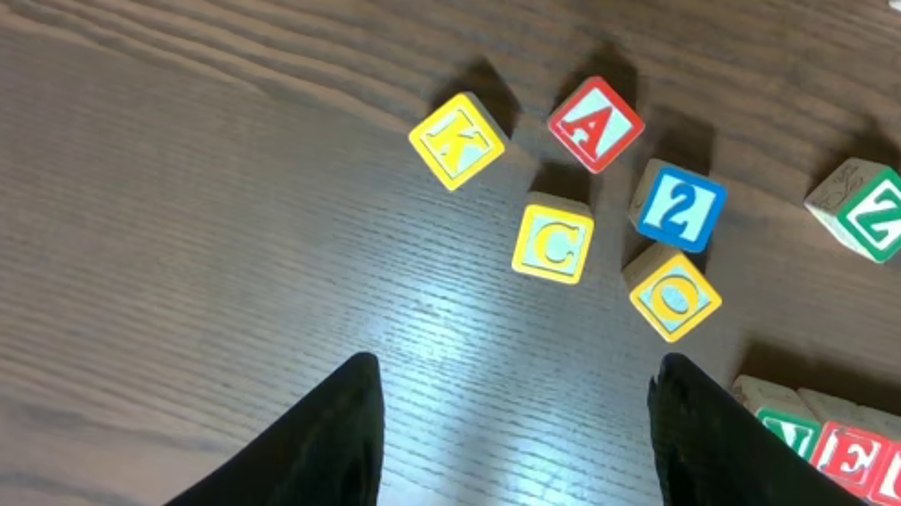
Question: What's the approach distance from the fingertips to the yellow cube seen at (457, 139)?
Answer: 0.156m in the pointing direction.

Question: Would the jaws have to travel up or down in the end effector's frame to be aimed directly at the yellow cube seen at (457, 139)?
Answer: It's down in the gripper's frame.

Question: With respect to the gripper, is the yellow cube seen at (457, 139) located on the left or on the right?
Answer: Left, that's it.

